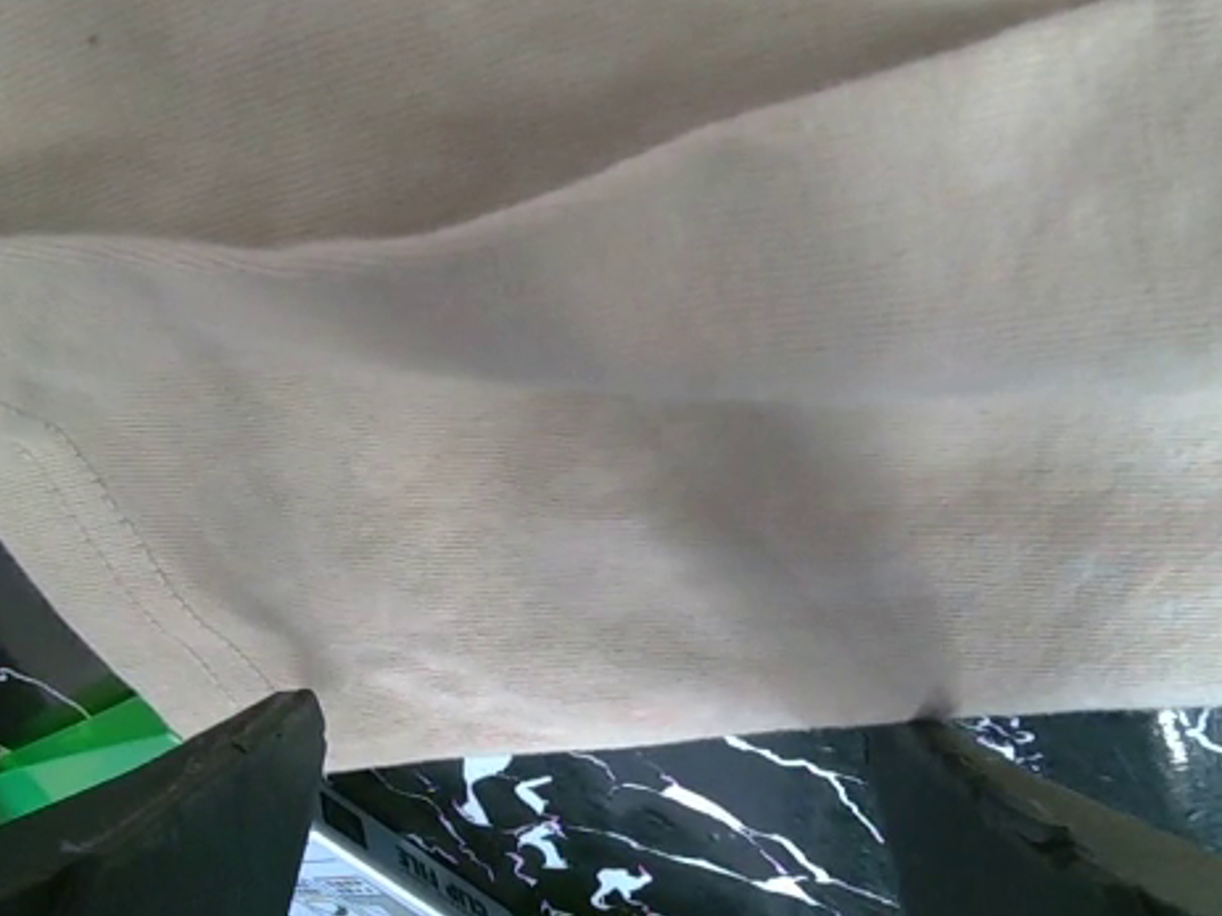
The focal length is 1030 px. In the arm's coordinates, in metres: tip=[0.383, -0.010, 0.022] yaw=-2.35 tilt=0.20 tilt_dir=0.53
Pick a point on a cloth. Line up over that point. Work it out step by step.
Cloth: pixel (555, 347)
Going straight down, the gripper lands at: (595, 718)
Error right in the image: about -0.002 m
Error up in the image: about 0.066 m
Image right, in the arm's axes = (cos(yaw), sin(yaw)) = (cos(-2.35), sin(-2.35)) = (-0.703, -0.711)
Image up, in the arm's axes = (-sin(yaw), cos(yaw)) = (0.711, -0.703)
Move = error right * image right + error up * image up = -0.002 * (-0.703, -0.711) + 0.066 * (0.711, -0.703) = (0.048, -0.045) m
New position = tip + move = (0.383, -0.010) + (0.048, -0.045) = (0.431, -0.055) m
Distance to move = sqrt(0.048^2 + (-0.045)^2) = 0.066 m
Lined up to begin with (within 0.02 m)? 0.066 >= 0.02, so no
